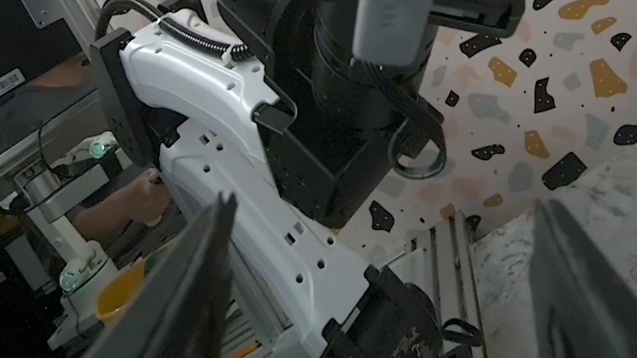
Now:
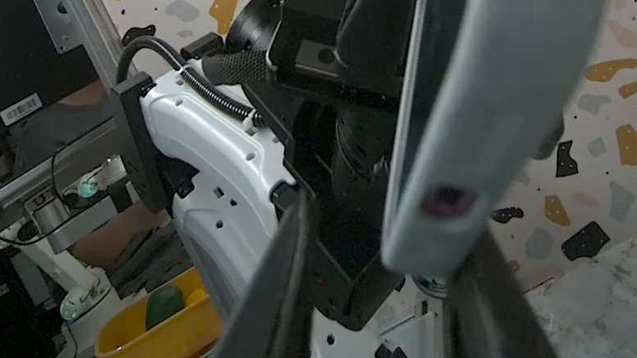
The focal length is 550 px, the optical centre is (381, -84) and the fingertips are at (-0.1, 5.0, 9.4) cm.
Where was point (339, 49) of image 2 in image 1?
out of view
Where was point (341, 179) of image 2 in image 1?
[321, 83]
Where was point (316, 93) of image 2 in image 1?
out of view
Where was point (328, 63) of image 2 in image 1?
out of view
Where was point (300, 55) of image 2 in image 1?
out of view
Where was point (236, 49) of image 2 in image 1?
out of view
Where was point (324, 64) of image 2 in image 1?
out of view
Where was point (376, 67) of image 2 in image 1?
out of view
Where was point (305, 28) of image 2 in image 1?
out of view
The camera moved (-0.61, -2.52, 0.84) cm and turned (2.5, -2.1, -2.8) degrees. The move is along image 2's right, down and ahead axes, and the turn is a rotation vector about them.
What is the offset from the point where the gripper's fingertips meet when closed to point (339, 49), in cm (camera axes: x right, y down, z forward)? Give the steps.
Same point in image 1: out of view, so can't triangulate
Estimated depth ≈ 17.1 cm
Right of the camera ≈ -1.3 cm
Down from the camera ≈ 3.9 cm
Offset = (right, down, depth) - fingertips = (-1.3, 3.9, 17.1) - (-0.1, 5.0, 9.4) = (-1.2, -1.1, 7.7) cm
Between the fingers? no
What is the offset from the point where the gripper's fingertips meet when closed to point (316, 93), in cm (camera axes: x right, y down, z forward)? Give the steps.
Same point in image 1: out of view, so can't triangulate
Estimated depth ≈ 18.6 cm
Right of the camera ≈ -2.2 cm
Down from the camera ≈ 5.6 cm
Offset = (right, down, depth) - fingertips = (-2.2, 5.6, 18.6) - (-0.1, 5.0, 9.4) = (-2.1, 0.6, 9.2) cm
Between the fingers? no
